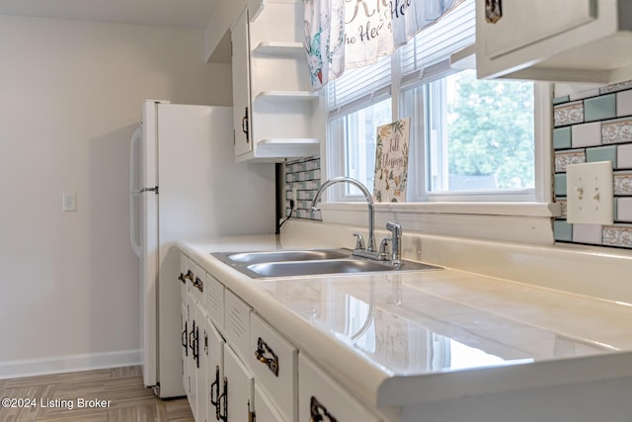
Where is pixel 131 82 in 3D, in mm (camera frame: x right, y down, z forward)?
(-1187, -827, 3809)

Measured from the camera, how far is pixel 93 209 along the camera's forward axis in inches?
148

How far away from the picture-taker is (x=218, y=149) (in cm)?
325

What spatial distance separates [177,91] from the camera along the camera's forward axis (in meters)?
3.91

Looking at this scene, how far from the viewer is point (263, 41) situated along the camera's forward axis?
2746mm

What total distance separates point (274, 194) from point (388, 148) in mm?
1426

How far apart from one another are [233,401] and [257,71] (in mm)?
1616

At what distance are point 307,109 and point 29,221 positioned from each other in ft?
6.48

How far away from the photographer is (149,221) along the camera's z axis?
308cm

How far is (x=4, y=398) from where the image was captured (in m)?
3.14

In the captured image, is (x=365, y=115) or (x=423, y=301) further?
(x=365, y=115)

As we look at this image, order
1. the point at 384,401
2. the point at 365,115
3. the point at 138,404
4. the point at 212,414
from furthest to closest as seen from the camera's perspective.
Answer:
1. the point at 138,404
2. the point at 365,115
3. the point at 212,414
4. the point at 384,401

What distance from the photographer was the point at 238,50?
297 centimetres

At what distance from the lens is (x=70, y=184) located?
3711mm

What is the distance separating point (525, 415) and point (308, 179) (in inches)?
92.7

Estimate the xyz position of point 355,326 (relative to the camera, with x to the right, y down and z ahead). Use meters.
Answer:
(0.06, 0.18, 0.91)

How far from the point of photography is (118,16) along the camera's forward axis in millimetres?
3643

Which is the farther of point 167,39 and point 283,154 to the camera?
point 167,39

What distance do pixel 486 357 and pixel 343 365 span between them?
0.18m

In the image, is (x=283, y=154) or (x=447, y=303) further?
(x=283, y=154)

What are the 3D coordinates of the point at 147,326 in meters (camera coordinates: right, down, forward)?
(-0.89, 0.61, 3.14)

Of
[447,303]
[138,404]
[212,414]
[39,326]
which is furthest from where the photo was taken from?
[39,326]

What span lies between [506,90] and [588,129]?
0.46 metres
